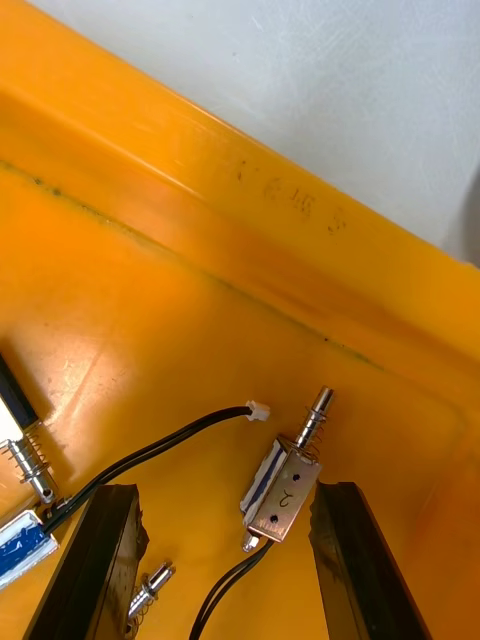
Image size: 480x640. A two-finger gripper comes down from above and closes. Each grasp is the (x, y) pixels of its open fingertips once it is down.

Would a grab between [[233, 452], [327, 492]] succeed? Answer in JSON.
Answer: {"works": true}

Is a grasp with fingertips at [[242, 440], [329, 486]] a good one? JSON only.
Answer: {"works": true}

